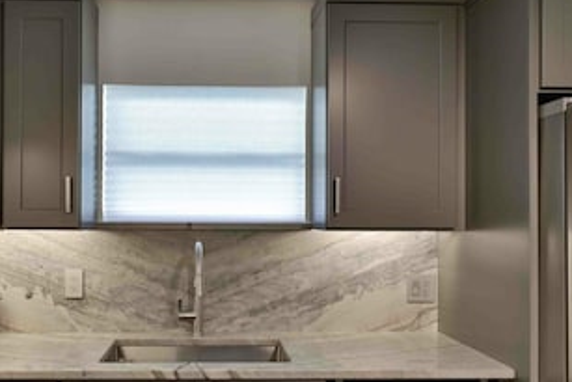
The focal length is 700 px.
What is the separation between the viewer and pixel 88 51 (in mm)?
2801

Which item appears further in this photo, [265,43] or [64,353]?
[265,43]

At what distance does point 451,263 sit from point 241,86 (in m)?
1.15

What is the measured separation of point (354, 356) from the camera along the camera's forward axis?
2.49 meters

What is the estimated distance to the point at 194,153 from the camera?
2.97 metres

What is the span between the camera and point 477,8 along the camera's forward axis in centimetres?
262

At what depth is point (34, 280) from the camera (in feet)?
9.72

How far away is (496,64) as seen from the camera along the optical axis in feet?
7.99

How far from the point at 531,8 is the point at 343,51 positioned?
0.74 metres

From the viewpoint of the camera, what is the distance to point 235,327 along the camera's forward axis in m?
2.99

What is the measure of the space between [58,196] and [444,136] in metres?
1.49

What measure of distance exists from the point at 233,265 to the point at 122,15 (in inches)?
45.2

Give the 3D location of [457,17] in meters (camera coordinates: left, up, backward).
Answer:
(-0.66, 0.66, -2.72)

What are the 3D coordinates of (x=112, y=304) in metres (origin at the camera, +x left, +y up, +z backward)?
(0.74, -0.48, -2.97)

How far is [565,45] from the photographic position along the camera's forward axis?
86.5 inches

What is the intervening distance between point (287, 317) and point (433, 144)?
0.96 meters

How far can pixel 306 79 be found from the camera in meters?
3.00

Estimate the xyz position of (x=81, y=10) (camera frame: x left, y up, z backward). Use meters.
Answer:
(0.77, 0.68, -2.69)

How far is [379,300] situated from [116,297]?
1.13 m
